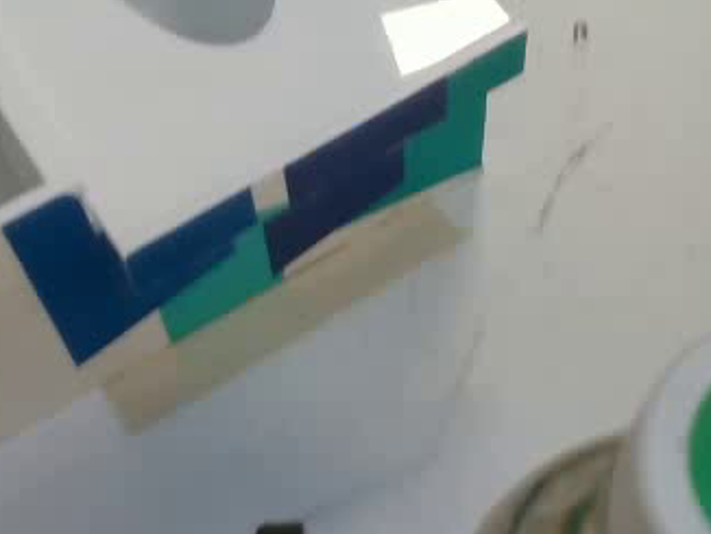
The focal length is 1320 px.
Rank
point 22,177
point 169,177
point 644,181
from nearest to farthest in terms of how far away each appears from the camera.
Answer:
point 169,177, point 22,177, point 644,181

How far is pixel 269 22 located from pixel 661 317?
0.13 m

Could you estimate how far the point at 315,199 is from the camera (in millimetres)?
301

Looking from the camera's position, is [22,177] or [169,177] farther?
[22,177]

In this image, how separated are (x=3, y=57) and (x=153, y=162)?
4.3cm

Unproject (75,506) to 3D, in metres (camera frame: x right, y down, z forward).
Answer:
(-0.068, 0.058, 0.317)

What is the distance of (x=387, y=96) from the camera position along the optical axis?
0.29m

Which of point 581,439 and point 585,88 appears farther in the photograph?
point 585,88

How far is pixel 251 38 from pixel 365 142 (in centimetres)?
3.4

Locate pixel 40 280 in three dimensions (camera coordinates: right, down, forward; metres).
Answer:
(-0.067, 0.003, 0.280)

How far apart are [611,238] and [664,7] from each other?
0.268 feet

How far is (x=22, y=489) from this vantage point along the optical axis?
0.32 m

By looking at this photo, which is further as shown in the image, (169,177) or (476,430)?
(476,430)

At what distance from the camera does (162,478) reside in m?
0.32

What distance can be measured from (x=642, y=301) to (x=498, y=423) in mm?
51

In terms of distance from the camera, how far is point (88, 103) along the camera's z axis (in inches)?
11.07

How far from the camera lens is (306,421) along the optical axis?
1.070ft

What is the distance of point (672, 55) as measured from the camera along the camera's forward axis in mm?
381

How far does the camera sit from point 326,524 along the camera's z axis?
312mm

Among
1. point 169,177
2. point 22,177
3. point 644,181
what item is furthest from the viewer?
point 644,181

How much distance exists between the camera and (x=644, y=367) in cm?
33.1

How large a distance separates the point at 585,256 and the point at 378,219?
0.06 m

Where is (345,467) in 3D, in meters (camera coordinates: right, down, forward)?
(-0.002, 0.049, 0.319)
